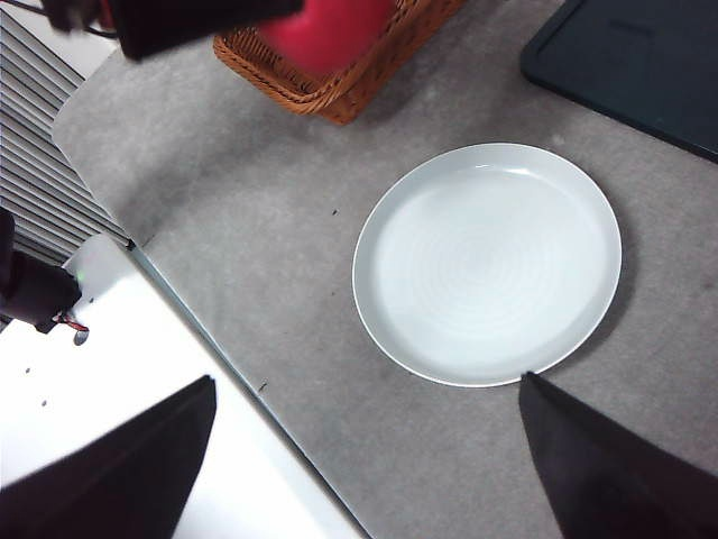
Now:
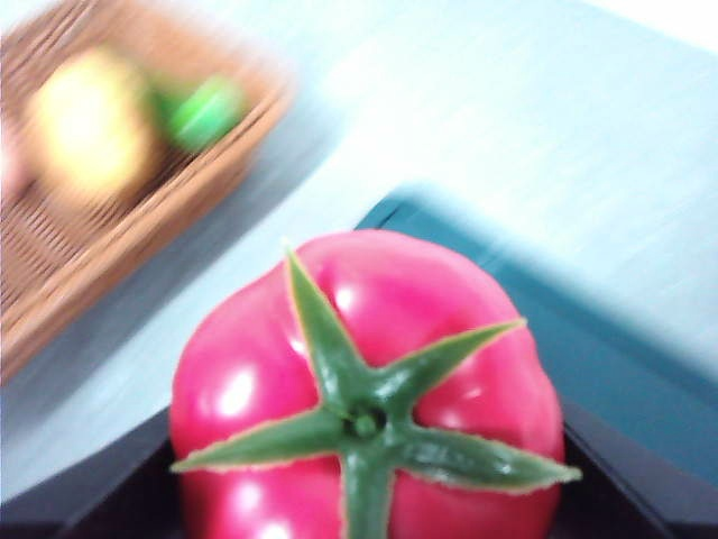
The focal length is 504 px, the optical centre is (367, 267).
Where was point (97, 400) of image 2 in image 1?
[417, 110]
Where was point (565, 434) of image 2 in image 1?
on the gripper
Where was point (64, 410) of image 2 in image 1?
[399, 117]
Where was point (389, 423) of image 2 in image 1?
out of view
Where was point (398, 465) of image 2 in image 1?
out of view
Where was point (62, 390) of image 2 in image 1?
[396, 108]
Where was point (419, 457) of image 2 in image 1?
out of view
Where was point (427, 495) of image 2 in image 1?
out of view
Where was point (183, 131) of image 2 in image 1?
out of view
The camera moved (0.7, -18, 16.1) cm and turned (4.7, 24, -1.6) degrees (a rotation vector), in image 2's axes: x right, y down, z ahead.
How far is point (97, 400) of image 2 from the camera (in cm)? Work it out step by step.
Same point in image 1: (417, 110)
Lens distortion: small
With the camera's turn undone = (417, 110) rotated by (-4.7, -24, 1.6) degrees = (205, 147)
Disparity in y = 147 − 400 = -253 px
Pixels from centre = 147 − 267 = -120 px
Depth = (focal length × move down − pixels from centre × move ahead) ÷ disparity = (504 × (-18) − (-120) × 16.1) ÷ (-253) = (-9072 − (-1932)) ÷ (-253) = -7140 ÷ (-253) = 28.2 cm
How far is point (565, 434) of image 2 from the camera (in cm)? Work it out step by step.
Same point in image 1: it moves with the camera, so can't triangulate
Depth ≈ 8.9 cm
